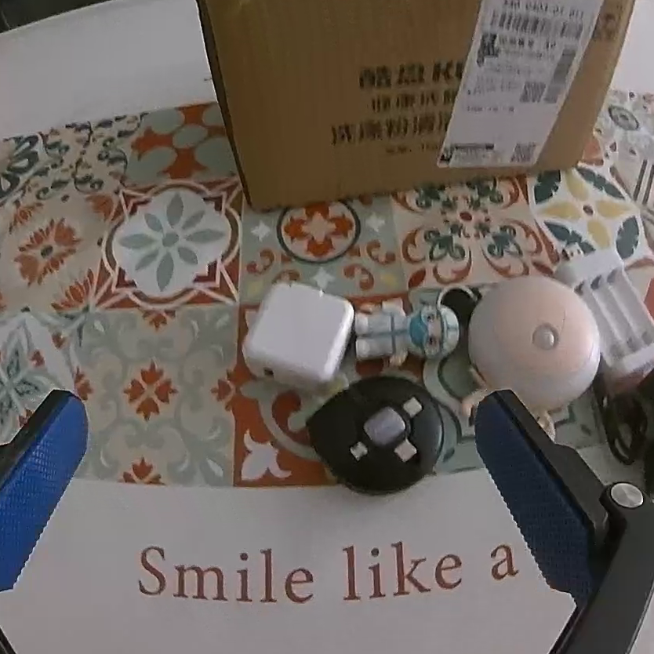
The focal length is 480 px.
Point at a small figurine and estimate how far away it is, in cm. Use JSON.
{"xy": [427, 333], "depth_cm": 21.6}
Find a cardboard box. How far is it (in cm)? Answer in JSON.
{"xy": [336, 11], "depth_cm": 19.1}
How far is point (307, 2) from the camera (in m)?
0.186
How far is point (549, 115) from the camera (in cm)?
24.9
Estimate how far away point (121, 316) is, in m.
0.271
